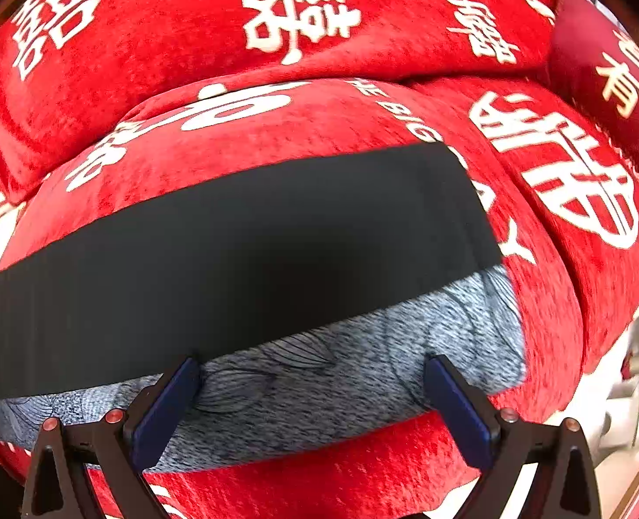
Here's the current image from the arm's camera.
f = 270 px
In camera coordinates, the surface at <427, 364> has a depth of 0.099 metres.
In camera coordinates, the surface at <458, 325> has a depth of 0.104 metres.
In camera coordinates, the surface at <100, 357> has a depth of 0.102 metres.
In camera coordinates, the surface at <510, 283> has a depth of 0.105 metres.
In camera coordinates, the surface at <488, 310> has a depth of 0.103 metres.
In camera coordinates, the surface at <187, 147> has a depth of 0.213 metres.
